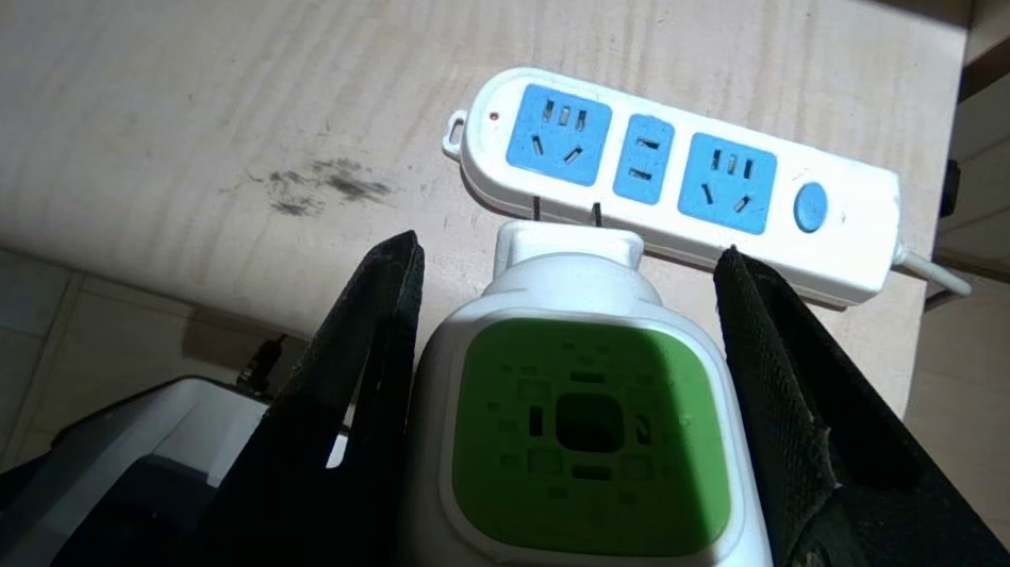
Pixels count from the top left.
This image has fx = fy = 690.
If I drag the round blue button at pixel x=809, y=205 straight toward the power strip, which way does it move in the image, left or right?
A. right B. left
B

After the wrist spins the camera 180 degrees about its viewing axis, where does the round blue button at pixel x=809, y=205 appear, right or left?
A. left B. right
A

